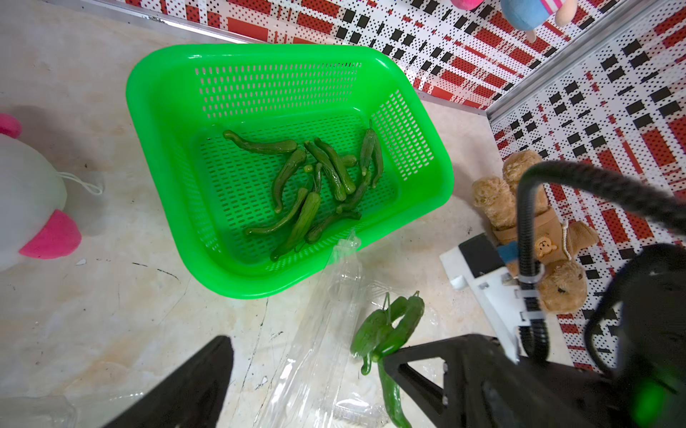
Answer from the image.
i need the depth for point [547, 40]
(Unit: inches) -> 21.6 in.
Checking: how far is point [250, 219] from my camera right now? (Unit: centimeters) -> 32.4 cm.
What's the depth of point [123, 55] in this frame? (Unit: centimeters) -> 32.6 cm.
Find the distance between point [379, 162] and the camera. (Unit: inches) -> 17.2 in.
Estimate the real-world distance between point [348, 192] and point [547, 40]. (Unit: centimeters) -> 58.9 cm.
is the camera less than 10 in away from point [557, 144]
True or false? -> False.
